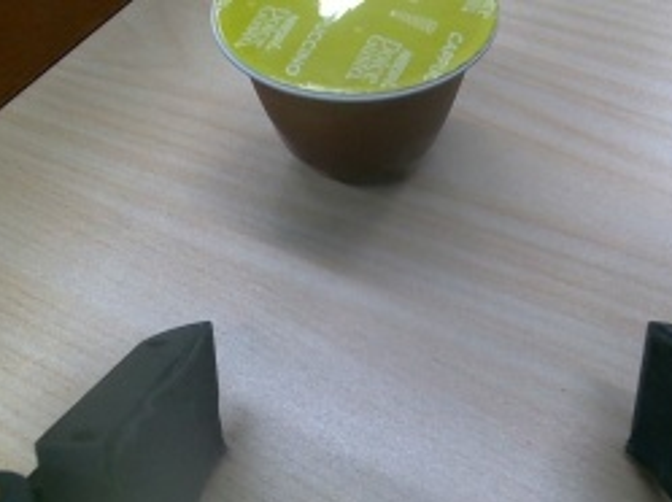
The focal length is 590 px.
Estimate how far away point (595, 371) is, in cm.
11.2
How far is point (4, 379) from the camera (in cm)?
11.2
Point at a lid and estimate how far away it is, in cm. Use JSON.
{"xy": [341, 47], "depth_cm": 10.1}
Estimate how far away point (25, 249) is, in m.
0.126
